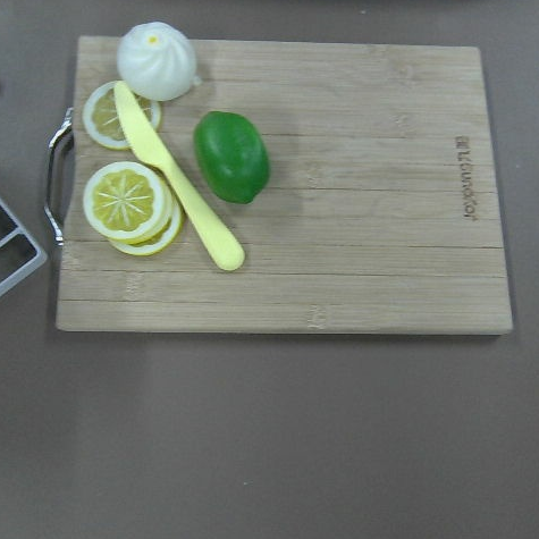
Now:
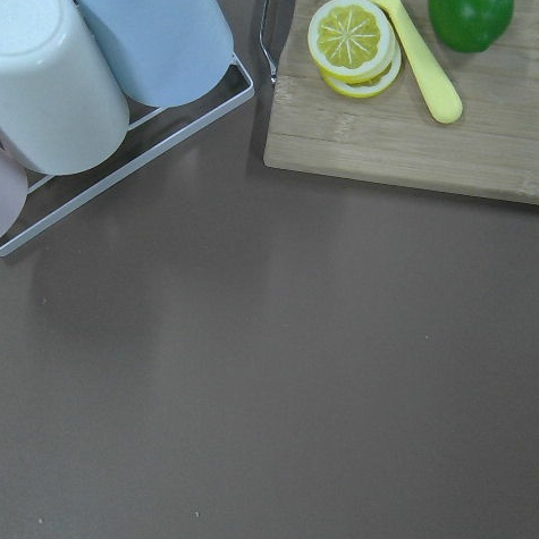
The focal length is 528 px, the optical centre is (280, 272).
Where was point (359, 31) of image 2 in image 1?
[133, 193]
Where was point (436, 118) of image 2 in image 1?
[220, 266]
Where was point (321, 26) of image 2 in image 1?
[96, 193]
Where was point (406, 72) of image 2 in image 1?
[188, 224]
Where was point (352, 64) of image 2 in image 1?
[129, 226]
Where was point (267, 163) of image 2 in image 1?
[62, 329]
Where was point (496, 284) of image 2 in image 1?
[301, 418]
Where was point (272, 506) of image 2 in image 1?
out of view
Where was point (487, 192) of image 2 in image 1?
[279, 330]
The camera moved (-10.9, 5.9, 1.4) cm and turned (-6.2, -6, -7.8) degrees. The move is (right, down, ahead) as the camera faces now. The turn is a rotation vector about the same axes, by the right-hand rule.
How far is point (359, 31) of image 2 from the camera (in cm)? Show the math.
In image 1: (133, 193)
Lens distortion: small
Without the rotation = (133, 193) rotated by (6.2, 6, 7.8) degrees = (204, 120)
Parallax in x = 204 − 359 = -155 px
Pixels from centre = 204 − 280 = -76 px
Depth = (focal length × move right − pixels from centre × move ahead) / parallax = (528 × (-10.9) − (-76) × 1.4) / (-155) = (-5755.2 − (-106.4)) / (-155) = -5648.8 / (-155) = 36.4 cm
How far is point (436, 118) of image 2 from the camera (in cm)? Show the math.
In image 1: (220, 266)
Lens distortion: small
Without the rotation = (220, 266) rotated by (6.2, 6, 7.8) degrees = (280, 205)
Parallax in x = 280 − 436 = -156 px
Pixels from centre = 280 − 280 = 0 px
Depth = (focal length × move right − pixels from centre × move ahead) / parallax = (528 × (-10.9) − 0 × 1.4) / (-156) = (-5755.2 − 0) / (-156) = -5755.2 / (-156) = 36.9 cm
